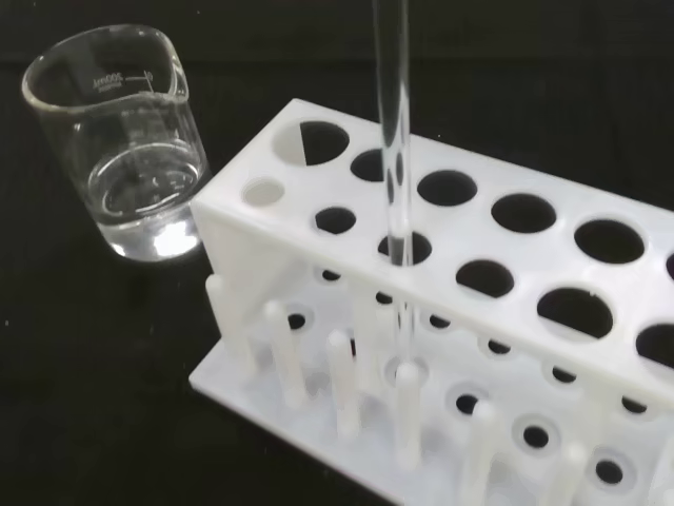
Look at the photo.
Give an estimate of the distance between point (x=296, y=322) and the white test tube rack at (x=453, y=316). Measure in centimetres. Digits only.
12.2
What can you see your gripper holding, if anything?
Can't tell; no gripper in view
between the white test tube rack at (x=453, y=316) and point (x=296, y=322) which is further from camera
point (x=296, y=322)
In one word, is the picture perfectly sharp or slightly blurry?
Blurry
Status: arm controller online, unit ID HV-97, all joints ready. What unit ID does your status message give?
HV-97
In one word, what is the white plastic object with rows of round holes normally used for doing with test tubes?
Holding
